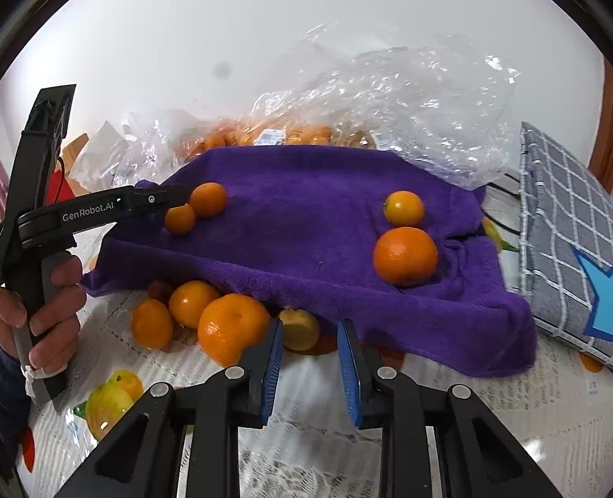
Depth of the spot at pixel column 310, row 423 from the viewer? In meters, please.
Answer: 0.104 m.
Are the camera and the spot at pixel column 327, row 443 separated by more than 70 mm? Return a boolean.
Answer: True
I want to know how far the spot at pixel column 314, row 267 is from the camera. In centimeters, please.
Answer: 18.0 cm.
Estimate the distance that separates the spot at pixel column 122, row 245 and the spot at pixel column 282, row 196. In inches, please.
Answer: 6.6 in.
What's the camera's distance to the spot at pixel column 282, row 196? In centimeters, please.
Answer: 26.1 cm.
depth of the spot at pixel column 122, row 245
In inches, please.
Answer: 6.8 in.
